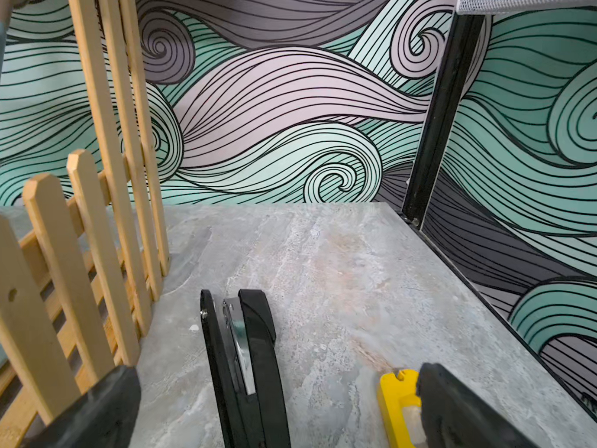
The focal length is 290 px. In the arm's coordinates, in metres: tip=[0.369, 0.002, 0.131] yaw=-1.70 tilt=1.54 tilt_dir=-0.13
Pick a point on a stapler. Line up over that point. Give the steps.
Stapler: at (246, 361)
Spot straight below the gripper: below the picture
Gap right in the picture ≈ -0.017 m
Gap up in the picture ≈ 0.086 m
Picture right, in the arm's axes = (cos(yaw), sin(yaw)) = (cos(-1.70), sin(-1.70)) = (-0.129, -0.992)
Picture up, in the arm's axes = (-sin(yaw), cos(yaw)) = (0.992, -0.129)
Move = gap right × picture right + gap up × picture up = -0.017 × (-0.129, -0.992) + 0.086 × (0.992, -0.129) = (0.088, 0.006) m
New position = tip + move = (0.369, 0.002) + (0.088, 0.006) = (0.457, 0.008) m
Distance to move = √(0.088² + 0.006²) = 0.088 m
Lined up already (within 0.02 m)? 0.088 ≥ 0.02, so no
